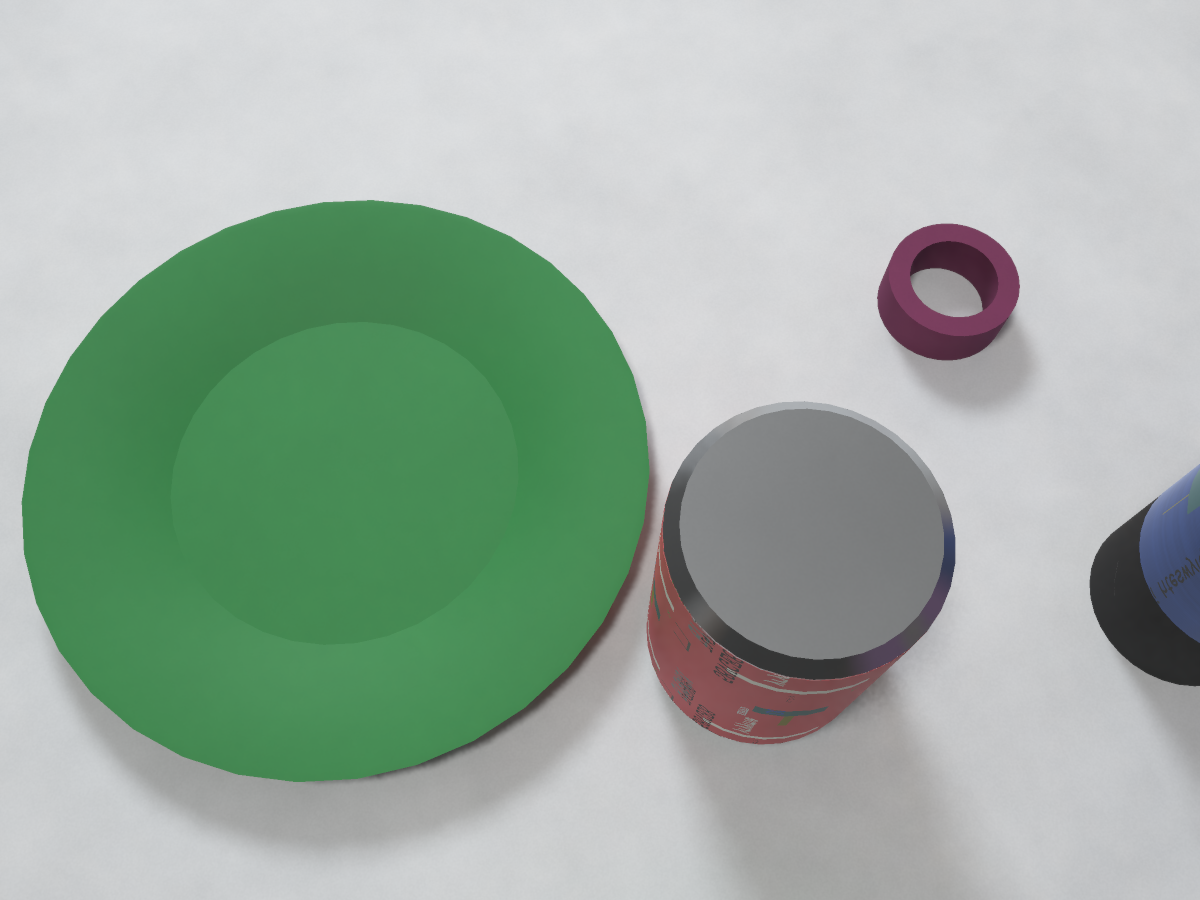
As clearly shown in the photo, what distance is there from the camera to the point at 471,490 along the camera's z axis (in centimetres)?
40.8

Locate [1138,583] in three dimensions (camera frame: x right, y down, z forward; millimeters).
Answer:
(168, 42, 363)

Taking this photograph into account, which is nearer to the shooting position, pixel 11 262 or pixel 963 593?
pixel 963 593

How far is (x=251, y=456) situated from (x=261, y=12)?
0.21 meters

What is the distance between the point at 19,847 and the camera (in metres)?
0.36

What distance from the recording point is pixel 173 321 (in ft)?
1.39

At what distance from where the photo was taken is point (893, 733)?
380 millimetres

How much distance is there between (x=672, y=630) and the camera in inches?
12.49

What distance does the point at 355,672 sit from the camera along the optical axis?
379mm

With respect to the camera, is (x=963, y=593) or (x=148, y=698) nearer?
(x=148, y=698)

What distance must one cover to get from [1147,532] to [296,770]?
272 mm

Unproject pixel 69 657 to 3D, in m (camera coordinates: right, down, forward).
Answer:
(-0.170, 0.066, 0.372)

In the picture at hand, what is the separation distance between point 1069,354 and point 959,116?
0.369ft

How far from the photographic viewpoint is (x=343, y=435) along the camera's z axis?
41.6 cm

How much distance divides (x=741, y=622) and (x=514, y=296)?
0.19m

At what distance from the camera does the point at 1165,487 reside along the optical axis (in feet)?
1.36

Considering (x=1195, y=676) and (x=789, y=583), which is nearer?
(x=789, y=583)
